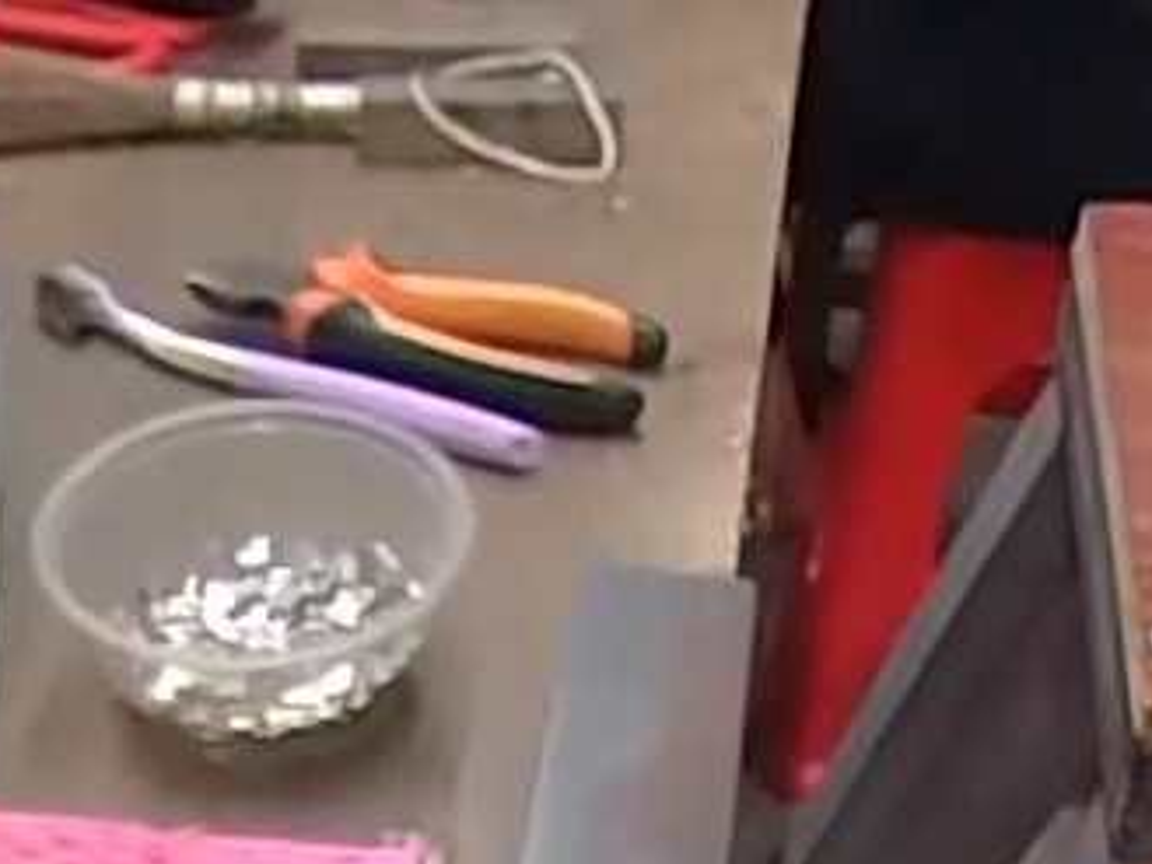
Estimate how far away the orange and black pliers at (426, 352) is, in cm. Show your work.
Edge pixels: (190, 273), (646, 404)
True size across the line of sight ≈ 14.9 cm
Apparent size = √((646 − 190)² + (404 − 273)²) = 474 px
Focal length ≈ 2110 px
Depth = focal length × true size ÷ apparent size = 2110 × 14.9 ÷ 474 = 66.3 cm
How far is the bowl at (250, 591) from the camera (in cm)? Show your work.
Edge pixels: (28, 543), (473, 543)
True size across the line of sight ≈ 11.6 cm
Apparent size = 473 − 28 = 445 px
Depth = focal length × true size ÷ apparent size = 2110 × 11.6 ÷ 445 = 55.0 cm
